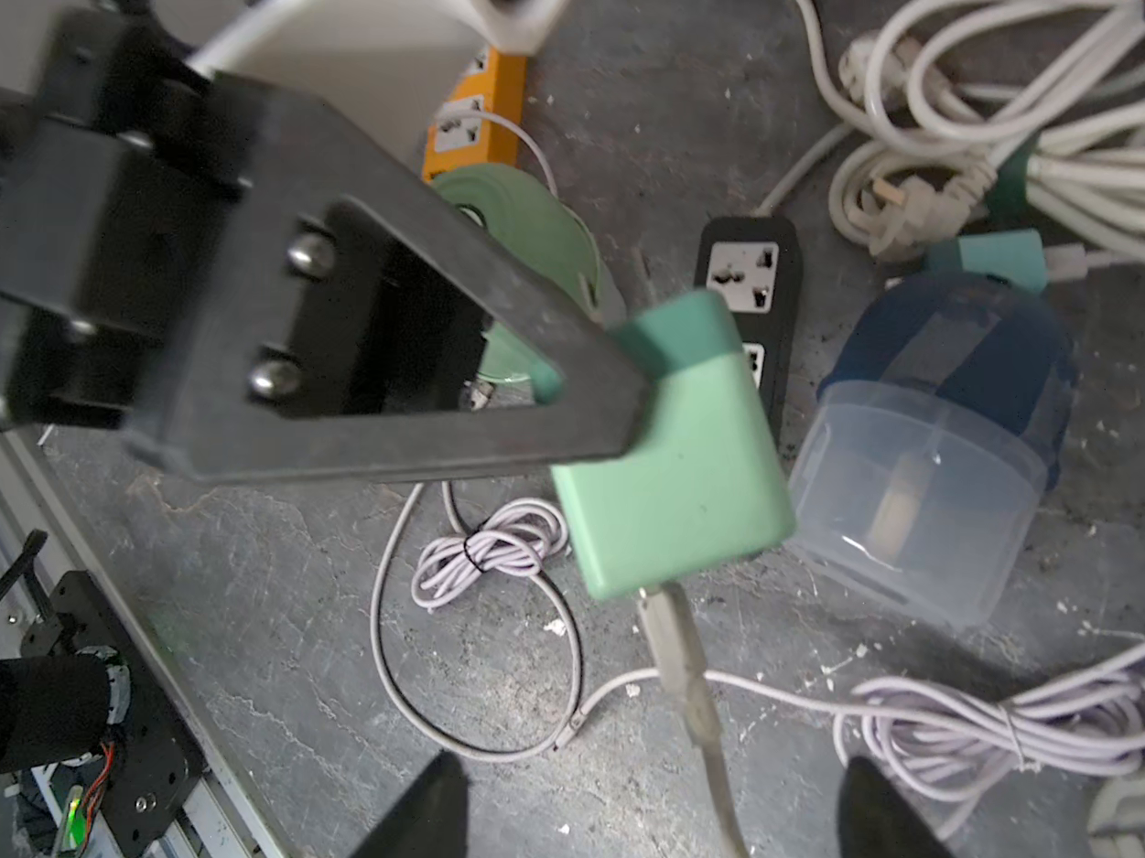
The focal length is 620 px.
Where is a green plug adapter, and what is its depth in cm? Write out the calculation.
Position in the image: (682, 508)
Edge pixels: (553, 477), (762, 411)
Apparent span = sqrt((762 - 553)**2 + (477 - 411)**2) = 219 px
True span ~ 3.9 cm
Depth = focal length * true span / apparent span = 620 * 3.9 / 219 = 11.0 cm
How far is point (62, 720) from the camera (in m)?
0.377
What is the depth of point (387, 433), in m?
0.106
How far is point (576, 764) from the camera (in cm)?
31.2
